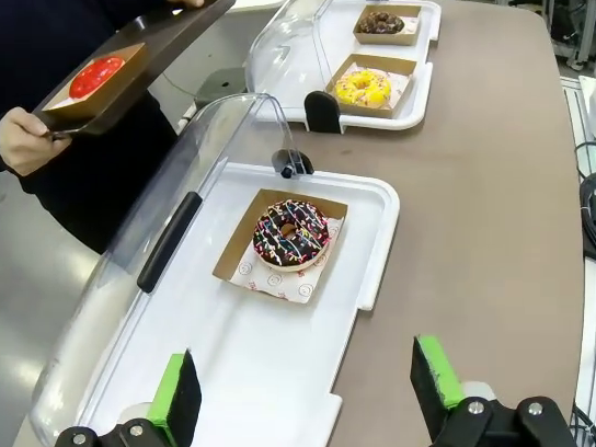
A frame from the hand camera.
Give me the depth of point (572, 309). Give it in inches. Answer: About 15.0 in.
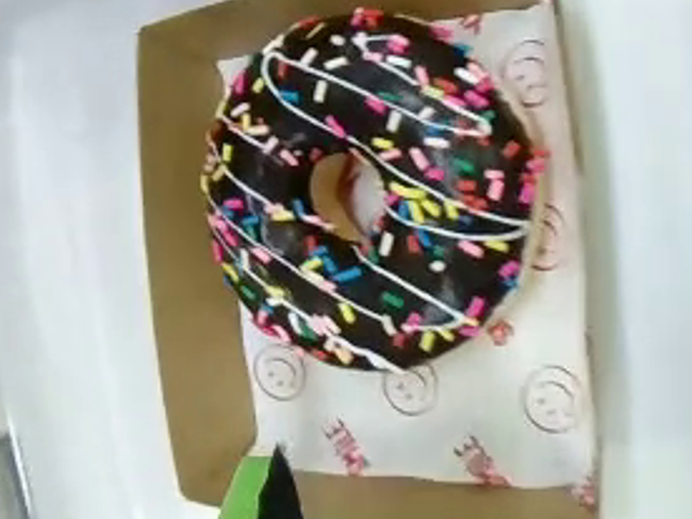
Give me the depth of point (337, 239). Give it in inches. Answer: About 9.3 in.
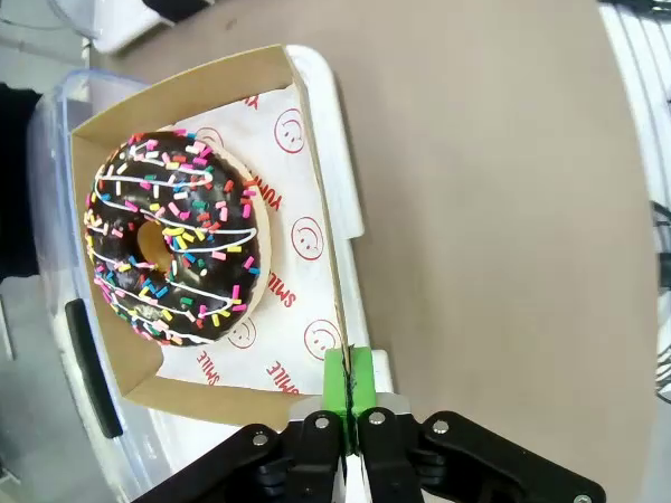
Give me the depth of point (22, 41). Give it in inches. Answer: About 59.0 in.
